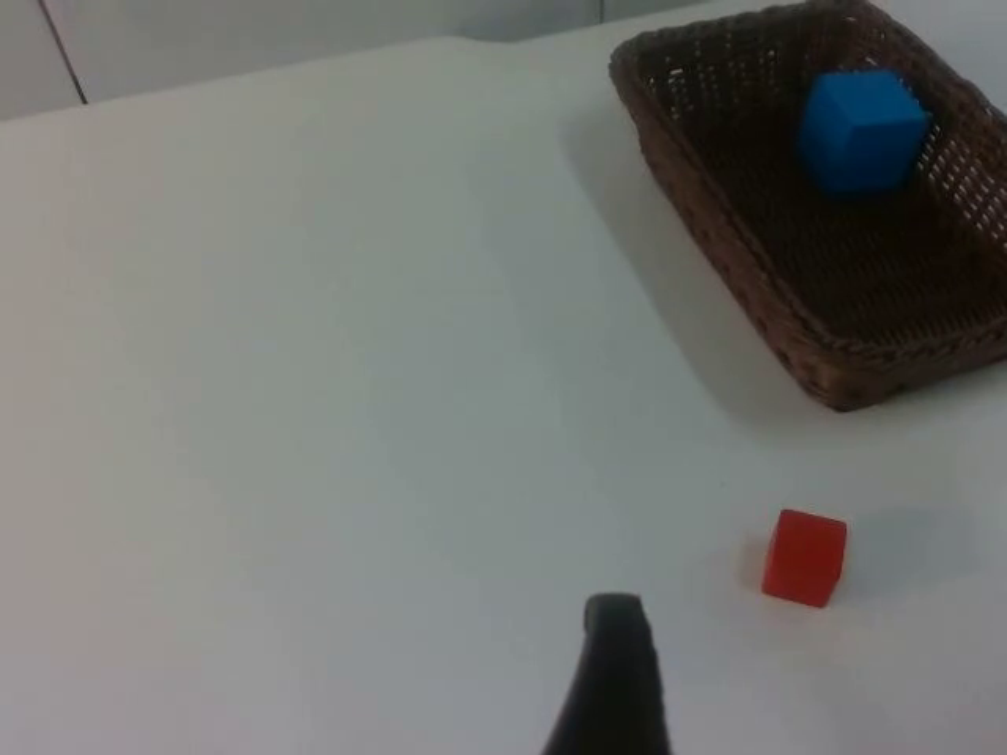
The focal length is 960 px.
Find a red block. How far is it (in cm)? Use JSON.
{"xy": [804, 559], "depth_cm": 43.2}
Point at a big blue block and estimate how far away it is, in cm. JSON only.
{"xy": [859, 129], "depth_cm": 57.1}
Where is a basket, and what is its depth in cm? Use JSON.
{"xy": [741, 236], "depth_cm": 50.6}
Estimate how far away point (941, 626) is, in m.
0.440
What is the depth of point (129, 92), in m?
0.716
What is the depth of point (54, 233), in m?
0.625
